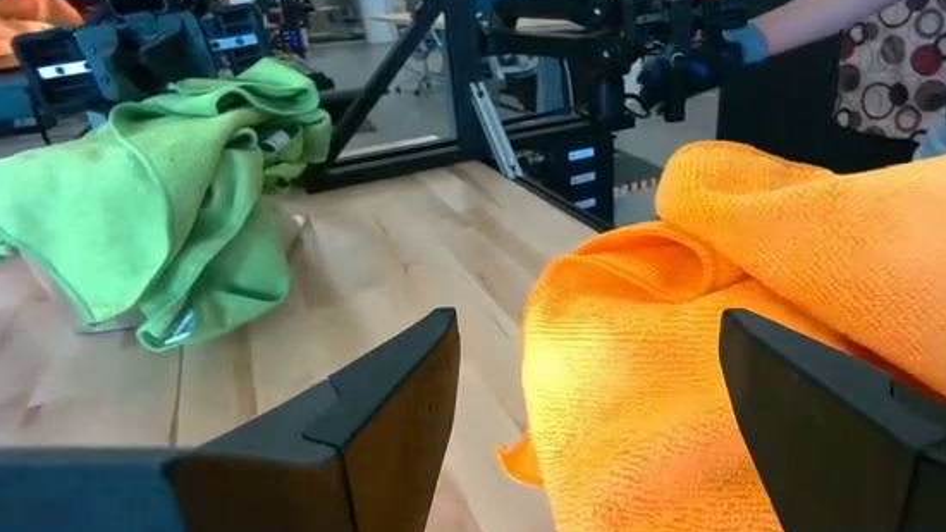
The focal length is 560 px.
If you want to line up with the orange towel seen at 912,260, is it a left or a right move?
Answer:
Right
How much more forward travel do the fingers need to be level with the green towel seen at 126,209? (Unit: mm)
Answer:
245 mm
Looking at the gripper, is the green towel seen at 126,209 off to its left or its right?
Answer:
Left
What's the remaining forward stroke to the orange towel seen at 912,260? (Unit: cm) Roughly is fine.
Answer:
4 cm
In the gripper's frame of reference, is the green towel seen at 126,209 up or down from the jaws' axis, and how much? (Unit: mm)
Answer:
Down 51 mm
